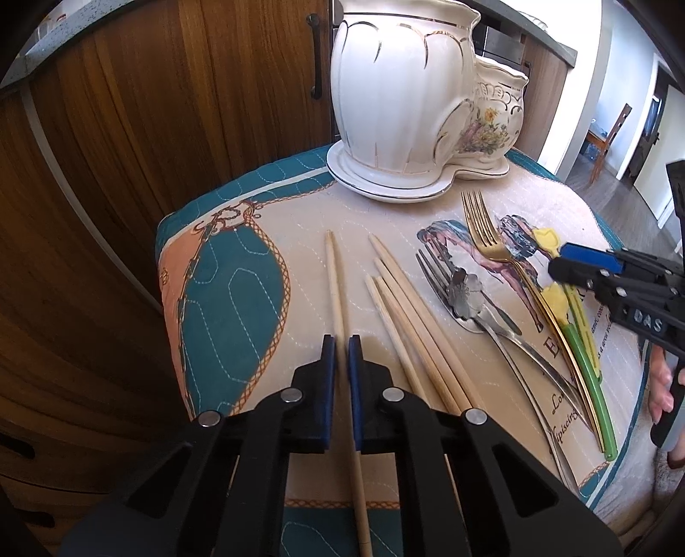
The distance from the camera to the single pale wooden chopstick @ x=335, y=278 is 5.9 inches.
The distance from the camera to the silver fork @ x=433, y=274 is 6.1 inches.
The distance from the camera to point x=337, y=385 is 4.5 inches.
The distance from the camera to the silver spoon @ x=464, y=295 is 5.6 inches.
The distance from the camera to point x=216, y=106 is 11.6 inches.
